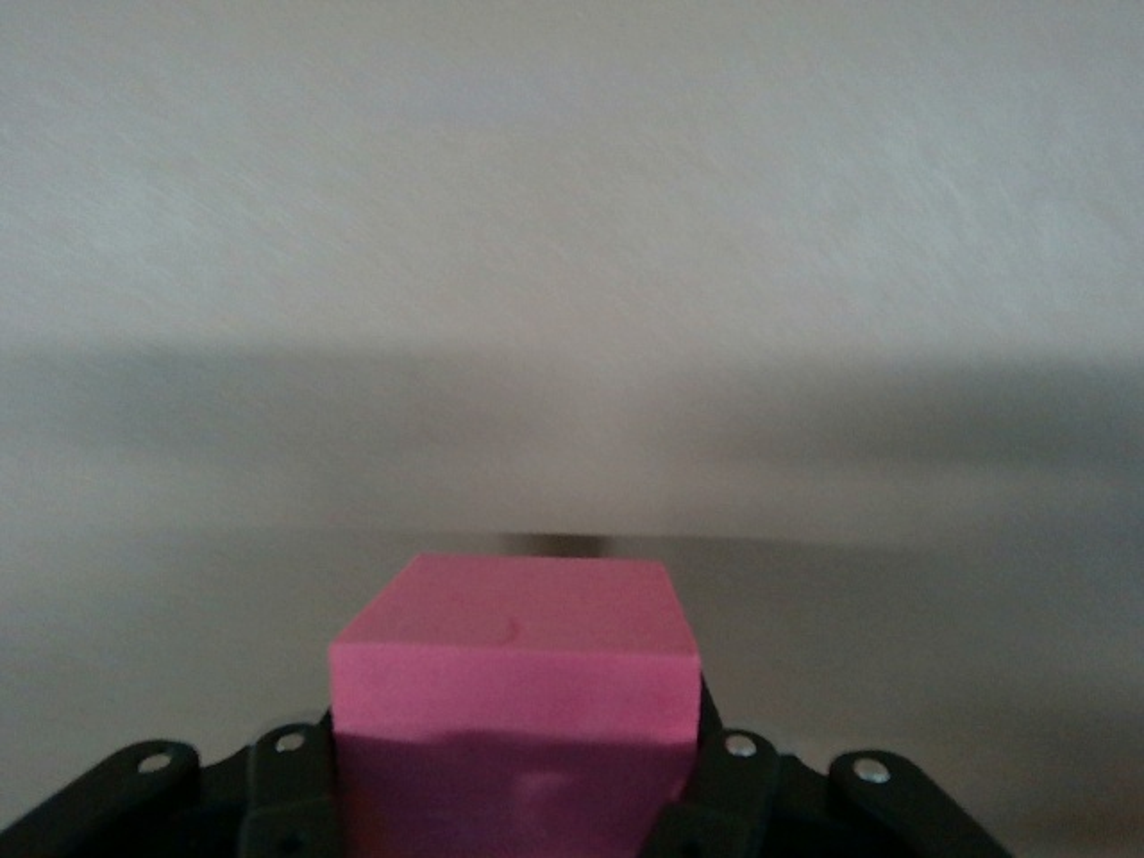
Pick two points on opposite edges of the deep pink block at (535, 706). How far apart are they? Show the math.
True size ≈ 5.9 cm
Edge pixels: (333, 706), (698, 706)
Apparent size = 698 − 333 = 365 px
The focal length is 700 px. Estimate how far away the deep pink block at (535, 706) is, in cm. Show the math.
Distance = focal length × true size ÷ apparent size = 700 × 5.9 ÷ 365 = 11.3 cm
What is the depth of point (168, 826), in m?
0.100
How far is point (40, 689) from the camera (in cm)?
21.4
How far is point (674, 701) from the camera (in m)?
0.112
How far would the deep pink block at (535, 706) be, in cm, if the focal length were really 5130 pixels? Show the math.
Distance = focal length × true size ÷ apparent size = 5130 × 5.9 ÷ 365 = 82.9 cm
